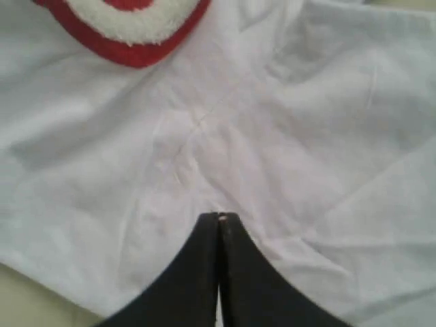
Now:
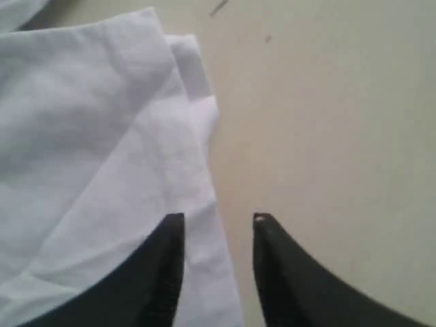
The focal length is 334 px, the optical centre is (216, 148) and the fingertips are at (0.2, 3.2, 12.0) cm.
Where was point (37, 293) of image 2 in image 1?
[307, 260]
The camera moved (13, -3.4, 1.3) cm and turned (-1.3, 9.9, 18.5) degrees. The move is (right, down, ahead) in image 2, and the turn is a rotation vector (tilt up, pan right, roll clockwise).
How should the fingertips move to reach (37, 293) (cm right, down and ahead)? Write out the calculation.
Match in image 1: (307, 260)
Lens distortion: small
Without the rotation = (307, 260) rotated by (1.3, -9.9, -18.5) degrees = (276, 224)
Parallax in x = 276 − 37 = 239 px
Pixels from centre = 276 − 216 = 60 px
Depth = (focal length × move right − pixels from centre × move ahead) ÷ parallax = (334 × 13 − 60 × 1.3) ÷ 239 = (4342 − 78) ÷ 239 = 4264 ÷ 239 = 17.8 cm
Right of the camera ≈ -9.4 cm
Down from the camera ≈ 7.6 cm
From the fingertips = (right, down, depth) − fingertips = (-9.4, 7.6, 17.8) − (0.2, 3.2, 12.0) = (-9.6, 4.4, 5.8) cm
If I closed now, would that point be between the fingertips? no
